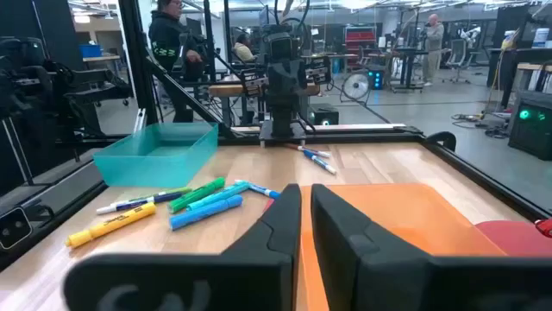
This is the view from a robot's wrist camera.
<question>If I crop the image to keep only what lies right of the gripper, will the green marker located at (178, 204) still be in the crop?</question>
<answer>no</answer>
<question>If the camera turned toward the green marker located at (178, 204) and badly overshot, from which edge of the view would the green marker located at (178, 204) leave, right or left?</question>
<answer>right</answer>
